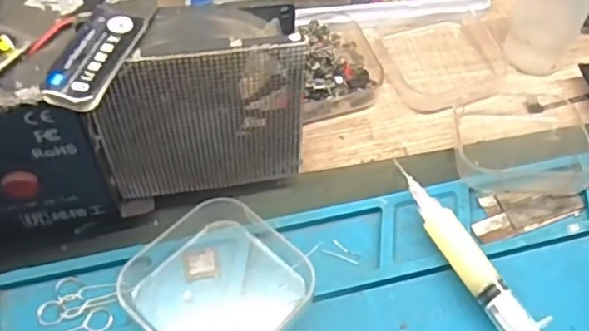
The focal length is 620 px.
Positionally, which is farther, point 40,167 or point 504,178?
point 504,178

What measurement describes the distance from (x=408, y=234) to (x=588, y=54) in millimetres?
171

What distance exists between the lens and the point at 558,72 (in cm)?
33.7

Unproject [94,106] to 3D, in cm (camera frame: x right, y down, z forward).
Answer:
(-6.3, -1.9, 20.2)

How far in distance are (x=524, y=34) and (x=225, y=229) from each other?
191 mm

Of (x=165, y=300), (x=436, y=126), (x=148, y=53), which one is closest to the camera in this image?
(x=148, y=53)

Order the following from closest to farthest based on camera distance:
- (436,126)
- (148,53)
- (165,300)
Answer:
1. (148,53)
2. (165,300)
3. (436,126)

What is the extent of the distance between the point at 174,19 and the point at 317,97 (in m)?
0.106

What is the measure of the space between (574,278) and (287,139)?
13.9cm

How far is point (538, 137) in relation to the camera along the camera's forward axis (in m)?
0.309

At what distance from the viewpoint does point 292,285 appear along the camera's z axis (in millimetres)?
256

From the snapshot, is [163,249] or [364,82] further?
[364,82]

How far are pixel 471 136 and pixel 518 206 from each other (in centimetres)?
4.7

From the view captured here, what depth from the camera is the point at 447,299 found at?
25.6 centimetres

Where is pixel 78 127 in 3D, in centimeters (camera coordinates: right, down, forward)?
(-7.6, -1.3, 22.5)

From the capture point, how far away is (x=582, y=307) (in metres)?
0.253

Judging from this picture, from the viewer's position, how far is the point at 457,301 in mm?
255

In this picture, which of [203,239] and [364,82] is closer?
[203,239]

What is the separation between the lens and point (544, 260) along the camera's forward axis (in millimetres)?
266

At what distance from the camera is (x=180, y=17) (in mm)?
230

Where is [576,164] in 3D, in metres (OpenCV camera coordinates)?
(0.136, -0.001, 0.288)

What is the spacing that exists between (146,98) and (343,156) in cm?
11.1

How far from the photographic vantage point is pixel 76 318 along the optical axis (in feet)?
0.832
